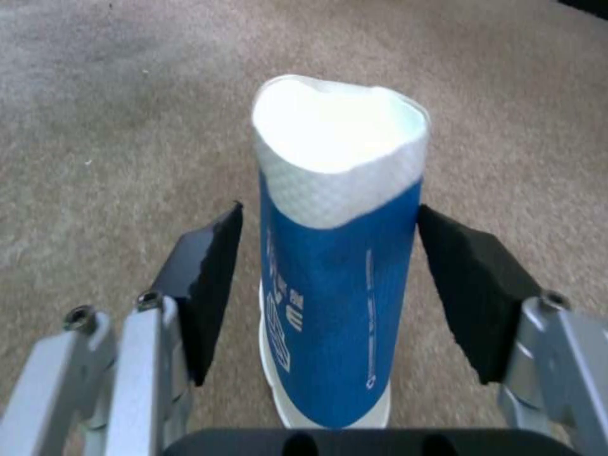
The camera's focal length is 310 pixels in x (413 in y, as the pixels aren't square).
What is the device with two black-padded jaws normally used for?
gripping and holding objects
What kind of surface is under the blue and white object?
a brownish-grey carpet
Say the depth of the blue-white cup at (336, 254). Reply in plain English.
In camera coordinates, the blue-white cup at (336, 254) has a depth of 117 mm.
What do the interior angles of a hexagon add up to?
720 degrees
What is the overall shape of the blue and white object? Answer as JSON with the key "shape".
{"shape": "roughly cylindrical"}
